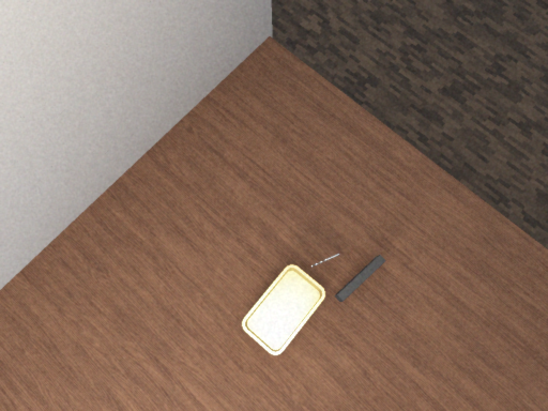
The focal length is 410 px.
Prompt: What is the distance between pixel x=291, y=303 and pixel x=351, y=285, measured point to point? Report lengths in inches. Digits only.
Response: 5.6

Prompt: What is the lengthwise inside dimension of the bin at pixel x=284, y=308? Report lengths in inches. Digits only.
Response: 6.3

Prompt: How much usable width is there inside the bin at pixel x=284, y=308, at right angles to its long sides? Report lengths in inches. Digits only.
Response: 3.6

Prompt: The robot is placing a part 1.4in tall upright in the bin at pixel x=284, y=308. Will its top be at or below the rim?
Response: Yes

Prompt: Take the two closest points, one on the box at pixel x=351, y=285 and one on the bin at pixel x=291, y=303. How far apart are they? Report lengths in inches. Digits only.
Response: 1.1

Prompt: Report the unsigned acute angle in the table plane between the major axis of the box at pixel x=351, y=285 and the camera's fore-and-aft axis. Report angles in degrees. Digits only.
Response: 52

